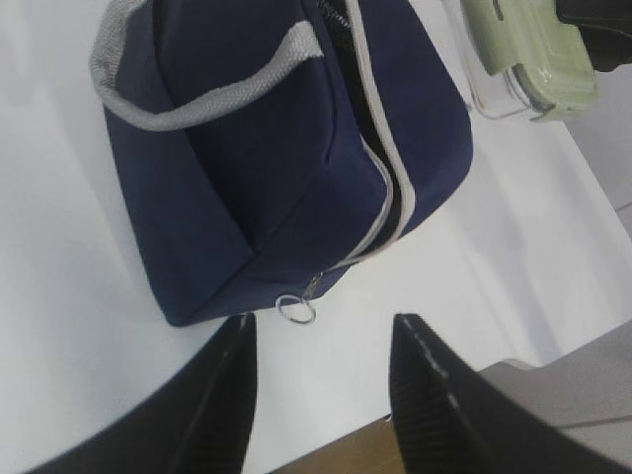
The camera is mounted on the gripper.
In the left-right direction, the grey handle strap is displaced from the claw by 14.6 centimeters left.
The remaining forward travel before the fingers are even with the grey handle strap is 25.8 centimeters.
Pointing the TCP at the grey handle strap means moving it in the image up.
